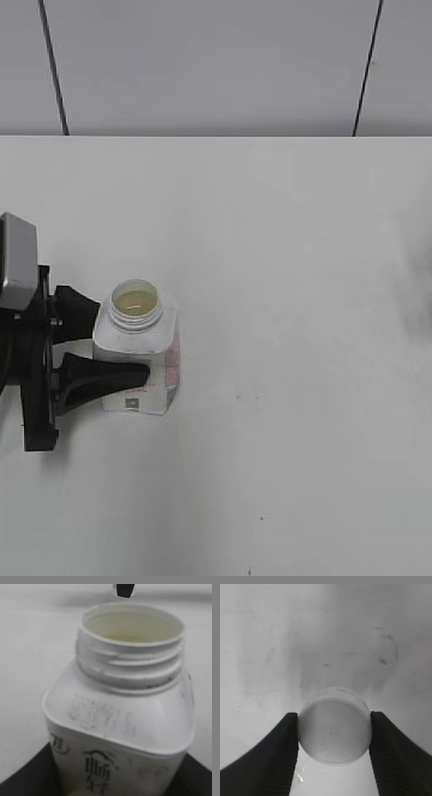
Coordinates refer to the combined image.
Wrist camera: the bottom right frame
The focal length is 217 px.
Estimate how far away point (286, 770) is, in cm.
9.3
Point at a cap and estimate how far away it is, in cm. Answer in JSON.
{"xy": [333, 726], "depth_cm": 10.6}
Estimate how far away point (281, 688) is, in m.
0.144
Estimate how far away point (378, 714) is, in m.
0.112
